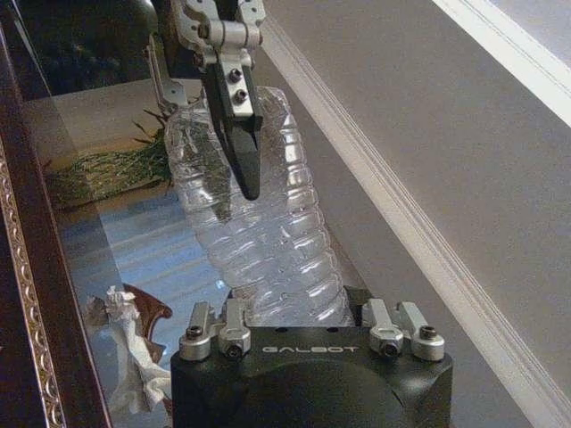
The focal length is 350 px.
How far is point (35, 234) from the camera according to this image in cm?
32.5
